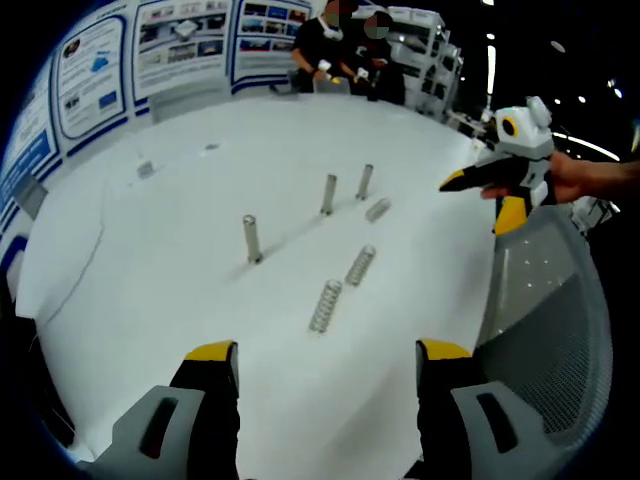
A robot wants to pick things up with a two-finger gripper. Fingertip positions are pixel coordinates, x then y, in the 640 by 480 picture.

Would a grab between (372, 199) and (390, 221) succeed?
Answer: No

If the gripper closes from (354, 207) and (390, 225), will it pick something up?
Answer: Yes

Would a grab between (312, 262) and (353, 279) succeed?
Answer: No

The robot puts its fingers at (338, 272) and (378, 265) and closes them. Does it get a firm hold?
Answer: No

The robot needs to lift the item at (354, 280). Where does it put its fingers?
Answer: [[344, 259], [375, 274]]

